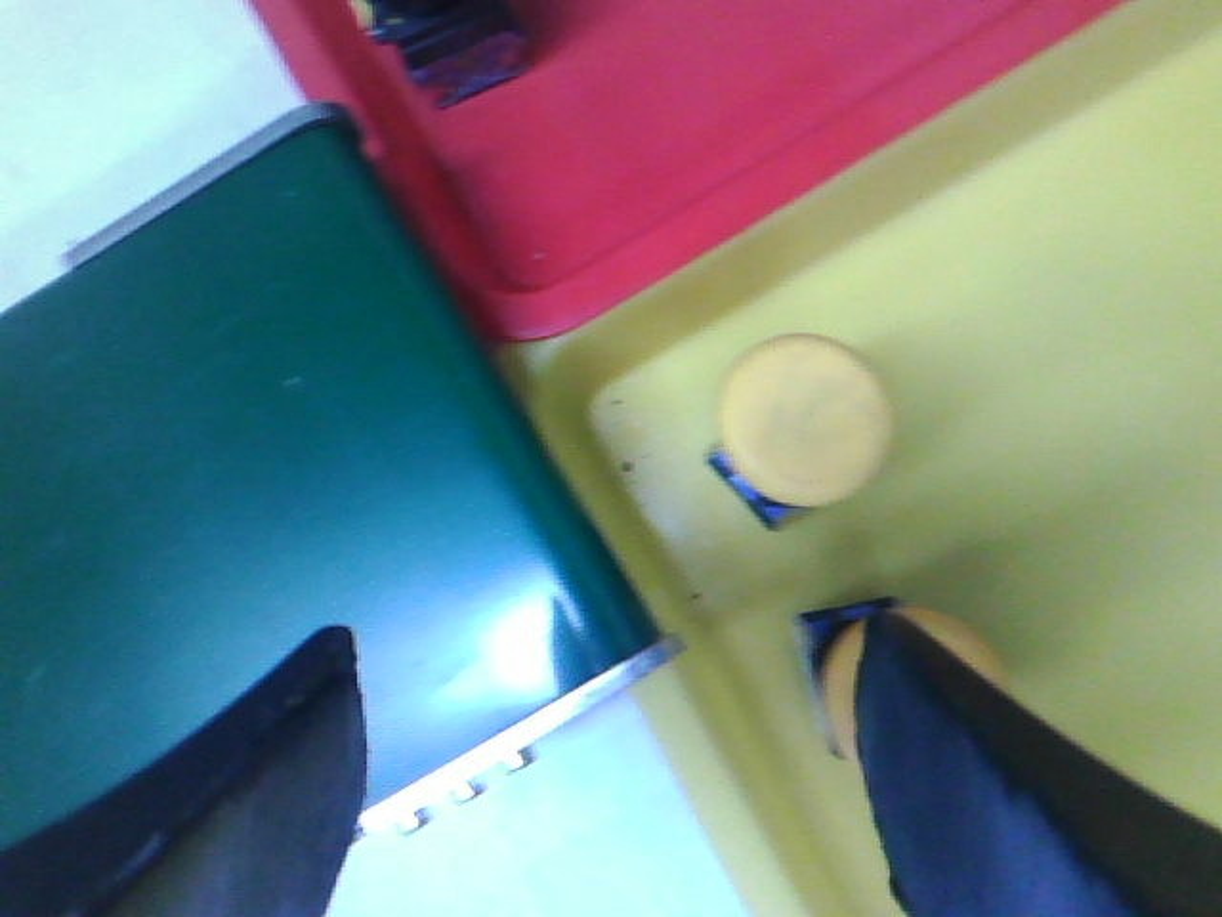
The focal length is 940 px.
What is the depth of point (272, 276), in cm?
23.1
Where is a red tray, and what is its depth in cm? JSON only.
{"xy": [671, 134], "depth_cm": 29.7}
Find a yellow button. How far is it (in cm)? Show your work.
Location: (804, 421)
Endpoints: (737, 362), (857, 490)
Size in pixels = sqrt((857 - 737)^2 + (490 - 362)^2) = 175 px
Real size: about 3.8 cm
Depth = focal length * real size / size in pixels = 940 * 3.8 / 175 = 20.4 cm
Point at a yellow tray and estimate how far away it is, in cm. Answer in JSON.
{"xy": [1032, 323], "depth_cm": 27.7}
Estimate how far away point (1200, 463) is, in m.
0.267
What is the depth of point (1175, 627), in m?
0.262
